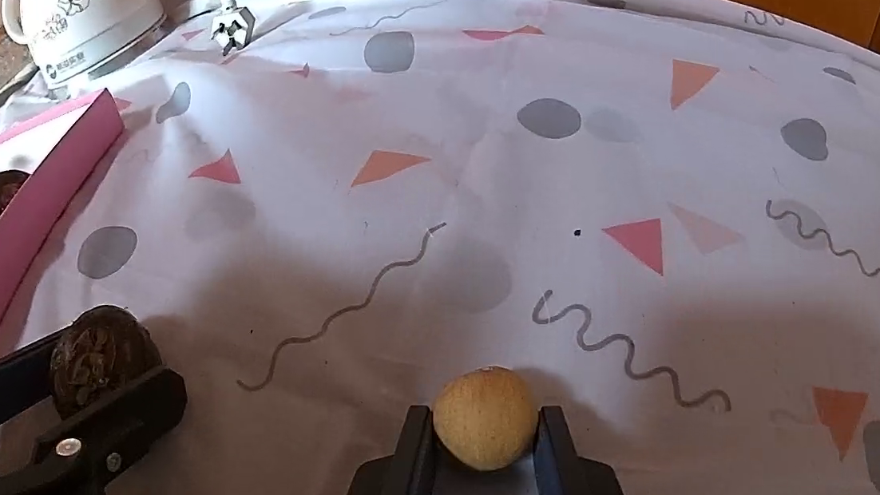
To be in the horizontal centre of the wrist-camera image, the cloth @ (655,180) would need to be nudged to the left.
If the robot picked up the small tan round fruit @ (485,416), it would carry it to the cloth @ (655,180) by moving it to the right in the frame.
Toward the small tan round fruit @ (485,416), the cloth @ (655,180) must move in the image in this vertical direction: down.
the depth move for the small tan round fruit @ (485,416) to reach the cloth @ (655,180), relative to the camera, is farther
